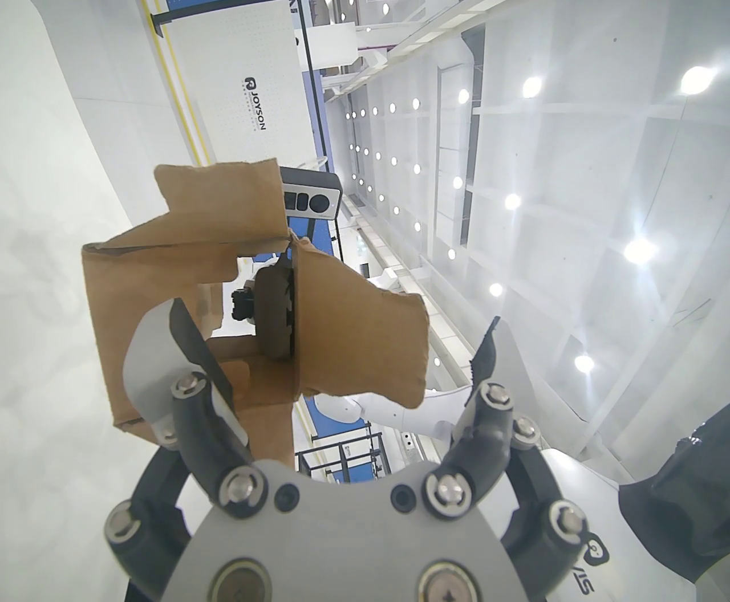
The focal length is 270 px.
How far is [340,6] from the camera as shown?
5196 mm

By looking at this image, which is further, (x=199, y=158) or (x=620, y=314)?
(x=620, y=314)

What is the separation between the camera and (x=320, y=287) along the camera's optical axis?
0.103 meters

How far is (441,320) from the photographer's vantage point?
6462mm

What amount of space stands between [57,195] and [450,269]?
6.547 m

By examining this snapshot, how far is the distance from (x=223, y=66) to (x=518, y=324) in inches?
218.01

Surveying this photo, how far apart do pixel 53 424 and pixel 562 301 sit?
5.309 m

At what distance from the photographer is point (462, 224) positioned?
18.621 ft

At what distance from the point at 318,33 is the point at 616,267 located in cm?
595.6

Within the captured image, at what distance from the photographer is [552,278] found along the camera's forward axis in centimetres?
419.1

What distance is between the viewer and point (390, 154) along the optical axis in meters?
6.880

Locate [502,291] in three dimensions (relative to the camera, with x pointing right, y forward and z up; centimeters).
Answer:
(290.7, 509.0, 27.4)

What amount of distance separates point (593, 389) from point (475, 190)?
385.8 centimetres

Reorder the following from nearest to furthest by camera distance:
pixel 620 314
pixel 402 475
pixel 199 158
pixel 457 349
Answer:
pixel 402 475 < pixel 199 158 < pixel 620 314 < pixel 457 349

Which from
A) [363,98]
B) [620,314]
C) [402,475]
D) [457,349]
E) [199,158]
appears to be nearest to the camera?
[402,475]

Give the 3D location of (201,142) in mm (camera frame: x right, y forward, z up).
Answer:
(-1365, 2454, 1515)

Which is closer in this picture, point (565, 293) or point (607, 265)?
point (607, 265)

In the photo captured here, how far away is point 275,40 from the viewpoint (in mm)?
2119

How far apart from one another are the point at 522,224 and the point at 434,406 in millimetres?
4982

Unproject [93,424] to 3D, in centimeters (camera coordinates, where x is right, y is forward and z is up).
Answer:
(-29.6, 29.6, -13.7)

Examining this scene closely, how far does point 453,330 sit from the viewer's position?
20.402 feet

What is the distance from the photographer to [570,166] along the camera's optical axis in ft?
11.579

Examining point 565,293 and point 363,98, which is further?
point 363,98
